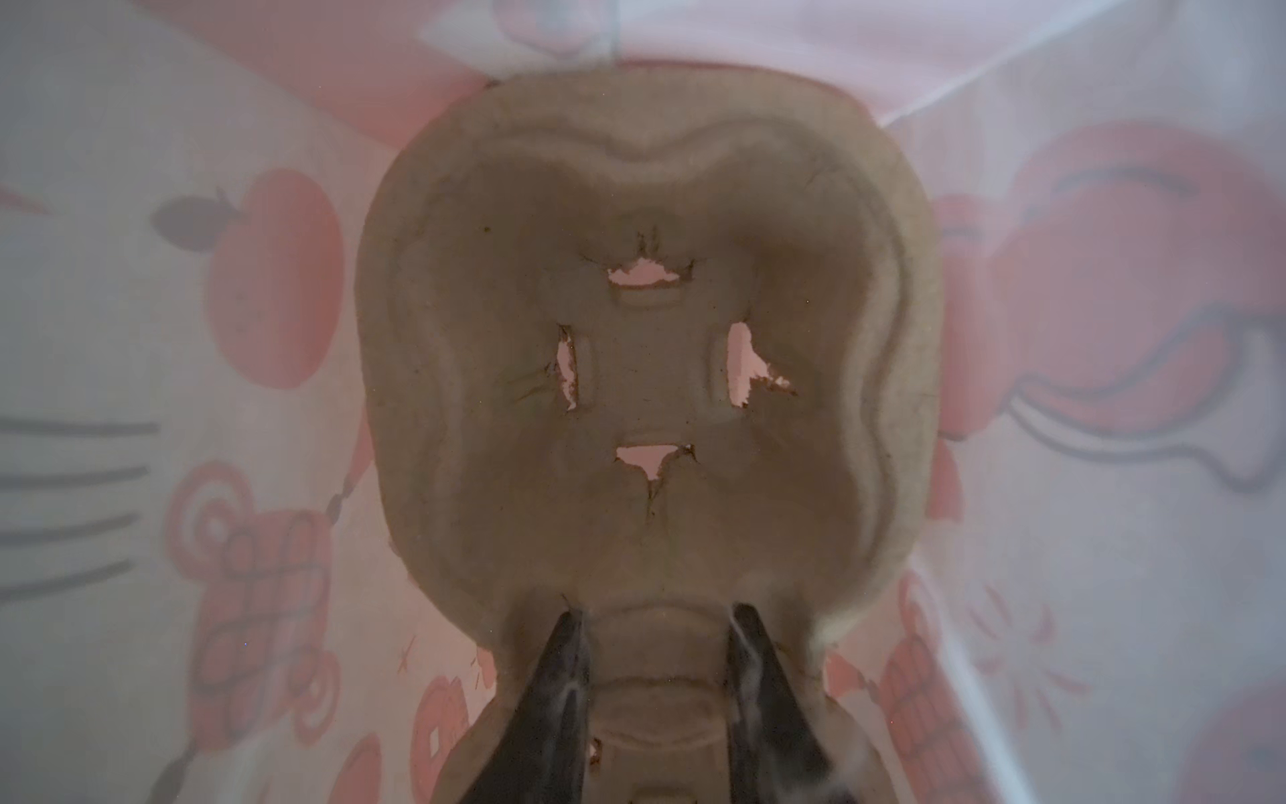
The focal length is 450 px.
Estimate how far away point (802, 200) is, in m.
0.08
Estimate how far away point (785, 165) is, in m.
0.07
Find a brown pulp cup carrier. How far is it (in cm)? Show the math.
Position in the image: (739, 177)
Endpoints: (372, 435), (934, 435)
Size in the image = 934 - 372 = 562 px
Real size: about 10.0 cm
Depth = focal length * real size / size in the image = 450 * 10.0 / 562 = 8.0 cm
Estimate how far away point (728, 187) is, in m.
0.08
